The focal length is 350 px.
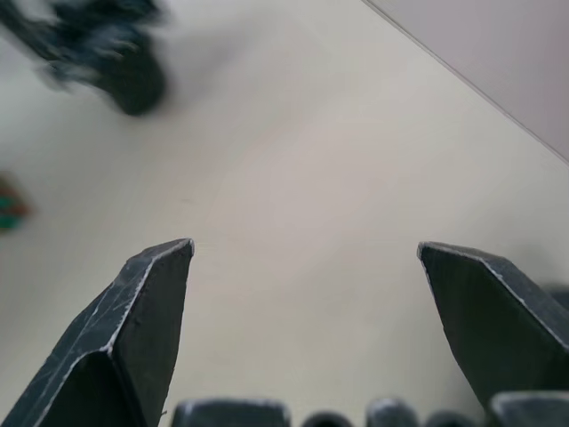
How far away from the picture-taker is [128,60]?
209 millimetres

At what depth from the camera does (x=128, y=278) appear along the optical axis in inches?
2.74

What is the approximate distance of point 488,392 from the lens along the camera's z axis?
7.3 centimetres

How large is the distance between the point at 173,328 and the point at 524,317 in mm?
74

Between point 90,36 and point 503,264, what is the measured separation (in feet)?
0.752

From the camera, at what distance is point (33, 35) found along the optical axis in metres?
0.178

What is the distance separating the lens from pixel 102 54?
0.652ft

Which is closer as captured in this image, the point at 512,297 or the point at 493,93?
the point at 512,297

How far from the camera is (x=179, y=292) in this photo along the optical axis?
89 mm

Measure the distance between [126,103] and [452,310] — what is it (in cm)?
22.9

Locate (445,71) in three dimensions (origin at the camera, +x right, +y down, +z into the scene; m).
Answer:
(0.115, -0.099, 0.249)

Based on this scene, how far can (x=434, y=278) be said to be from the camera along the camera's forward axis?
3.74 inches

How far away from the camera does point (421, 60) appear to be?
25.2 cm

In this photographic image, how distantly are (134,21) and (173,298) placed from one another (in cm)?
18.9

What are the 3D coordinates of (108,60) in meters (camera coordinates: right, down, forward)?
(-0.103, -0.087, 0.202)

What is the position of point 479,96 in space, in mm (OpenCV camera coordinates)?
(136, -79, 243)

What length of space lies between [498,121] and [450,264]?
19.8 cm

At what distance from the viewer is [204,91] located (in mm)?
247

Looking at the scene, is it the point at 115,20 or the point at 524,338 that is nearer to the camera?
the point at 524,338

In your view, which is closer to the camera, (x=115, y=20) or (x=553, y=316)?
(x=553, y=316)

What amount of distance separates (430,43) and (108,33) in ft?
0.712
